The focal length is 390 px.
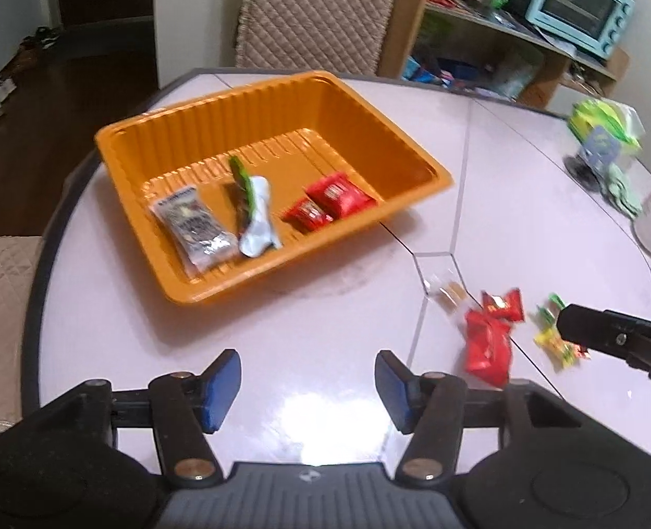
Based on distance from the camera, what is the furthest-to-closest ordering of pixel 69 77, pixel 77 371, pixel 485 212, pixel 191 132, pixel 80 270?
pixel 69 77 → pixel 485 212 → pixel 191 132 → pixel 80 270 → pixel 77 371

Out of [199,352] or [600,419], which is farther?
[600,419]

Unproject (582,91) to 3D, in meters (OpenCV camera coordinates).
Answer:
(0.957, -0.633, 1.097)

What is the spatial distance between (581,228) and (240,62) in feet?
3.299

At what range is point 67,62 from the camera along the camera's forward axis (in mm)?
1808

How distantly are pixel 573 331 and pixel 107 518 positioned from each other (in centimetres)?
19.7

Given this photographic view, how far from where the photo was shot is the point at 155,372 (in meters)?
0.263

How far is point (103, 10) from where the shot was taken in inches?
80.66

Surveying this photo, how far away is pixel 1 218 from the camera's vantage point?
1.113 metres

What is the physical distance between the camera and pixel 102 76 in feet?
5.667

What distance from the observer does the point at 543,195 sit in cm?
49.2

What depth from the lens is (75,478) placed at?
0.049 meters

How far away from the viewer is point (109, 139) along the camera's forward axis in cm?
30.4

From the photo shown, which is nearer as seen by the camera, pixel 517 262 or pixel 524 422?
pixel 524 422

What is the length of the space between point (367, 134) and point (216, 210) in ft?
0.586

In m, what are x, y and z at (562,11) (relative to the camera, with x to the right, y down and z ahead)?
(0.812, -0.847, 0.919)

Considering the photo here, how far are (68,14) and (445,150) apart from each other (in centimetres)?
310.8

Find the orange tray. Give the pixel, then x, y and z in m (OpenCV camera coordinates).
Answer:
(194, 131), at (-0.133, -0.136, 0.365)
